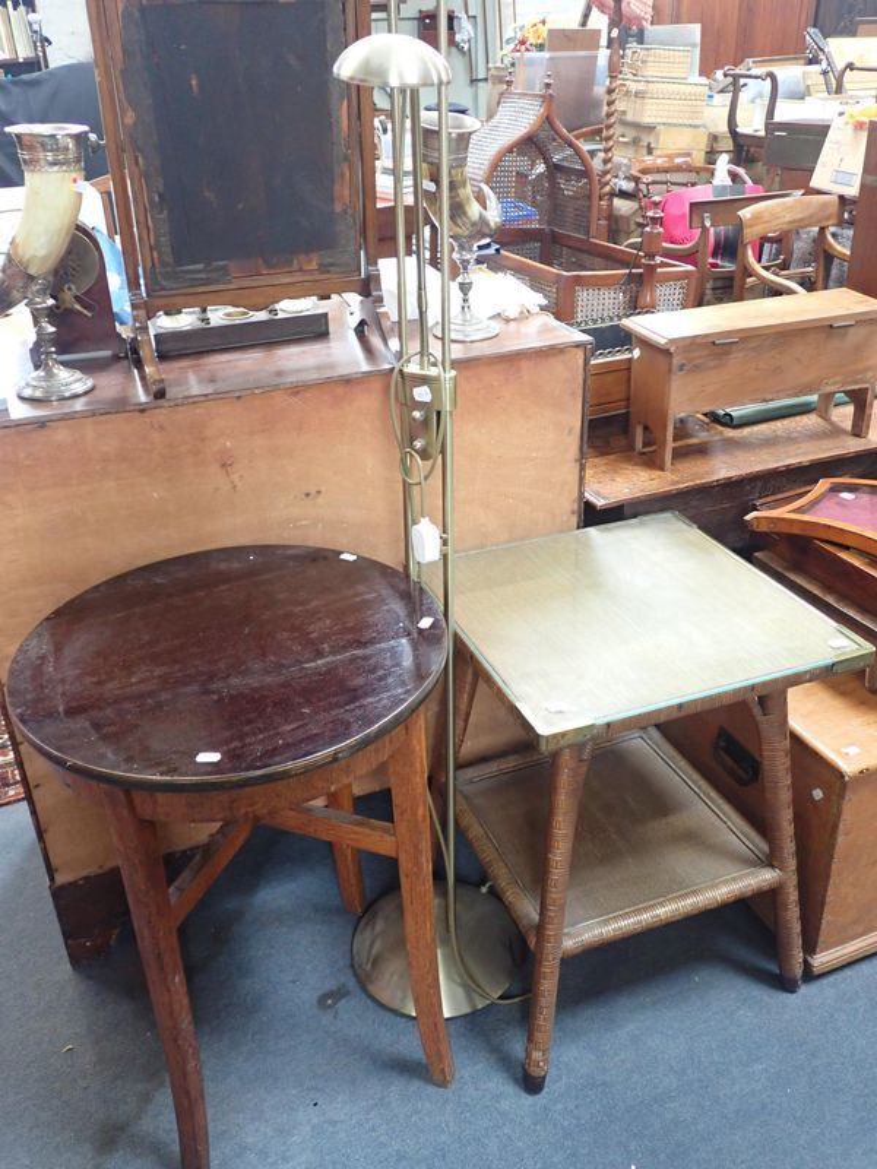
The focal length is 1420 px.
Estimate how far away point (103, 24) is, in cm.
208.9
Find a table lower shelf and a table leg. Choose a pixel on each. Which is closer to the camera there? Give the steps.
Table lower shelf: at (616, 840), depth ≈ 244.7 cm
Table leg: at (420, 895), depth ≈ 212.6 cm
Compare the depths: 212.6 < 244.7
Closer to the camera: table leg
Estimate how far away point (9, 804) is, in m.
2.881
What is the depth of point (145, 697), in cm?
192.9
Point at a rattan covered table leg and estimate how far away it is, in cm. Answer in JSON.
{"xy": [553, 909], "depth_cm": 217.7}
